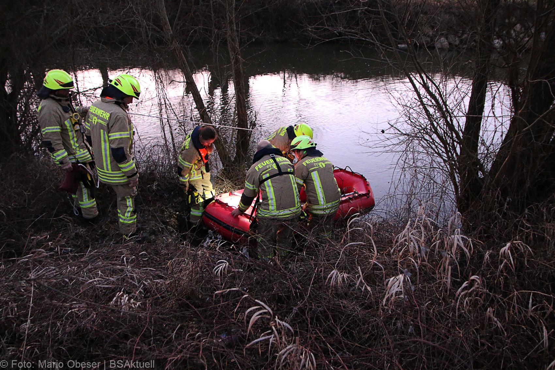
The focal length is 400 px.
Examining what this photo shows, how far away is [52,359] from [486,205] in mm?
3683

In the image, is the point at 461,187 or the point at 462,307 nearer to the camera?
the point at 462,307

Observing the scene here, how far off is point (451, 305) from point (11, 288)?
2585mm

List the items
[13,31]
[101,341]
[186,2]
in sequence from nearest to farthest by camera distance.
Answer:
[101,341] → [13,31] → [186,2]

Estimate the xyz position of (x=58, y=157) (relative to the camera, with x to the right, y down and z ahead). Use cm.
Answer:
(-227, -29, 418)

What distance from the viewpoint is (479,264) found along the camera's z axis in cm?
282

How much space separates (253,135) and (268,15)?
7544mm

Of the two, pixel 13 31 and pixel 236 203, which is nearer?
pixel 236 203

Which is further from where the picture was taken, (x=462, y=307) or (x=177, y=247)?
(x=177, y=247)

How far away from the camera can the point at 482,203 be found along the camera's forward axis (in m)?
3.86

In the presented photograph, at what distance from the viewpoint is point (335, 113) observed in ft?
31.5

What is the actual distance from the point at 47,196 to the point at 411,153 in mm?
4476

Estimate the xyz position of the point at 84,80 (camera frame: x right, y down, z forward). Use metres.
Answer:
(-3.82, -2.07, 7.96)

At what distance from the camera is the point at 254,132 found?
7832 millimetres

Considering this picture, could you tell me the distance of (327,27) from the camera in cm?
403

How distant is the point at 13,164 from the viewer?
574 cm

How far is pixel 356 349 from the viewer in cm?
217

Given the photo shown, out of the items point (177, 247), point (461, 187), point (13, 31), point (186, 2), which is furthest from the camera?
point (186, 2)

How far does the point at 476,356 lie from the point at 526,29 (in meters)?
3.11

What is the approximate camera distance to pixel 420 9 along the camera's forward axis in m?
4.13

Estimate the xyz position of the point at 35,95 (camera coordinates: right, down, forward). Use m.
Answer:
(-3.89, -1.44, 6.46)

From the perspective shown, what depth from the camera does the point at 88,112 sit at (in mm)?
4027

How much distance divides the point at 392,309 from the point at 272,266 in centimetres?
83
